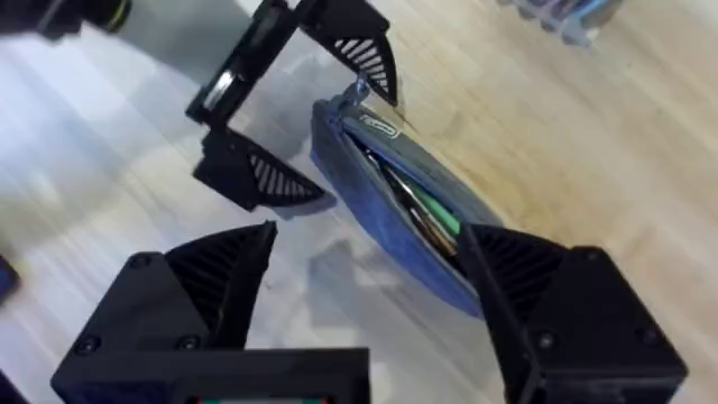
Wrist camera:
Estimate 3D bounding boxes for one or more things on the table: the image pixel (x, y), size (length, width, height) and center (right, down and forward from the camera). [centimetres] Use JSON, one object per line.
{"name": "blue pencil case", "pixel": [352, 146], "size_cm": [21.3, 8.2, 9.6], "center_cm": [4.1, 0.0, 35.6]}

